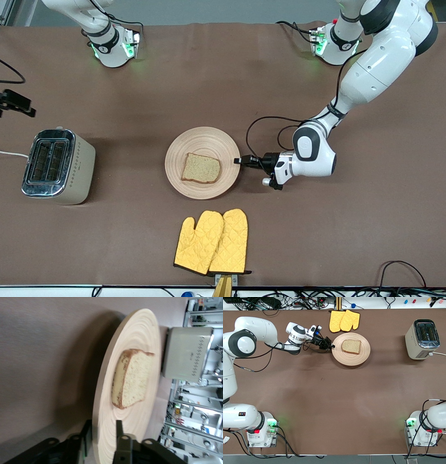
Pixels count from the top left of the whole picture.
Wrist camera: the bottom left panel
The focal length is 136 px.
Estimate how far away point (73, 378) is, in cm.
16.2
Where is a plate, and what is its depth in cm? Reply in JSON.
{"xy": [139, 338], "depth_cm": 25.7}
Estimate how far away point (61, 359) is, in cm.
14.1
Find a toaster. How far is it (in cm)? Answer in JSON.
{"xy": [186, 354], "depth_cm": 61.4}
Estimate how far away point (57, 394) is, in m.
0.146
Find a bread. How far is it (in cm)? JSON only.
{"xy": [132, 378], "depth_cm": 24.4}
